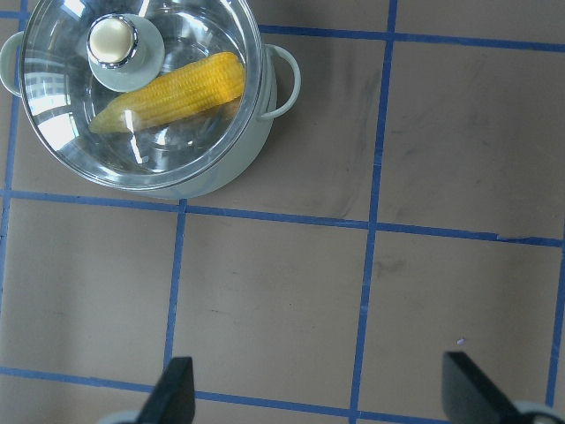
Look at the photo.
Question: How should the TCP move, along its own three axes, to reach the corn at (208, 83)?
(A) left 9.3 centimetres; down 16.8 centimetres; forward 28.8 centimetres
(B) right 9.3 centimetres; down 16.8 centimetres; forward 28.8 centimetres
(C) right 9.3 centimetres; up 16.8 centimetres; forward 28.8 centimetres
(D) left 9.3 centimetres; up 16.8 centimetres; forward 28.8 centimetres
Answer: D

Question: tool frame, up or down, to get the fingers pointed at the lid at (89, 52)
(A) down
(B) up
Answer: B

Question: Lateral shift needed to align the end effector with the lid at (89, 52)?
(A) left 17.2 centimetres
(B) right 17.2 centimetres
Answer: A

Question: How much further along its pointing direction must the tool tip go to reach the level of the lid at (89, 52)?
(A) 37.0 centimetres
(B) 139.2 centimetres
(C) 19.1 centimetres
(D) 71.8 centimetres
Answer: C

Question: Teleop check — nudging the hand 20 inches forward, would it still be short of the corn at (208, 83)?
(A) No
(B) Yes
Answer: A

